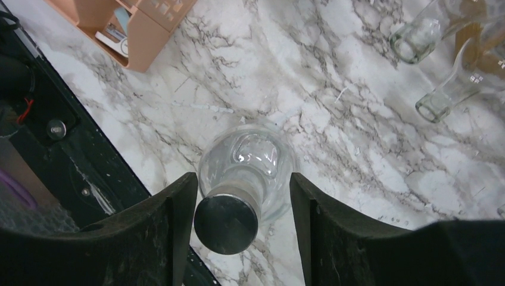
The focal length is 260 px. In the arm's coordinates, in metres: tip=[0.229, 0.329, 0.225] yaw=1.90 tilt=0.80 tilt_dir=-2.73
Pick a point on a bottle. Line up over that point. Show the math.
Bottle: at (248, 198)
Spot straight below the gripper: (244, 177)
Offset right in the picture ≈ 0.003 m
Offset up in the picture ≈ -0.006 m
Picture right, in the arm's axes = (cos(yaw), sin(yaw)) = (cos(1.90), sin(1.90)) = (-0.323, 0.946)
Picture up, in the arm's axes = (-sin(yaw), cos(yaw)) = (-0.946, -0.323)
Move = offset right × picture right + offset up × picture up = 0.003 × (-0.323, 0.946) + (-0.006) × (-0.946, -0.323) = (0.005, 0.005) m
Target = tip + move = (0.229, 0.329) + (0.005, 0.005) = (0.234, 0.334) m
Length of the move = √(0.005² + 0.005²) = 0.007 m
Already lined up (within 0.02 m)? 0.007 < 0.02, so yes
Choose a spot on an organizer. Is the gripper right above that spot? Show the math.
Organizer: at (156, 17)
Spot straight below the gripper: (244, 177)
Offset right in the picture ≈ -0.120 m
Offset up in the picture ≈ 0.155 m
Picture right, in the arm's axes = (cos(yaw), sin(yaw)) = (cos(1.90), sin(1.90)) = (-0.323, 0.946)
Picture up, in the arm's axes = (-sin(yaw), cos(yaw)) = (-0.946, -0.323)
Move = offset right × picture right + offset up × picture up = -0.120 × (-0.323, 0.946) + 0.155 × (-0.946, -0.323) = (-0.108, -0.164) m
Target = tip + move = (0.229, 0.329) + (-0.108, -0.164) = (0.121, 0.165) m
Length of the move = √((-0.108)² + (-0.164)²) = 0.196 m
Lined up (within 0.02 m)? 0.196 ≥ 0.02, so no
